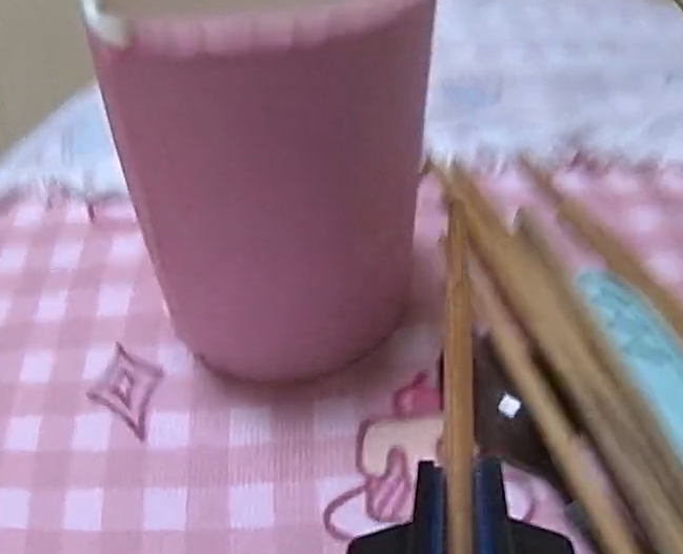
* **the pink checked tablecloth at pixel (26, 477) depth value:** 17 cm.
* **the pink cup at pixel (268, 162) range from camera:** 13 cm.
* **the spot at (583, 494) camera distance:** 16 cm.
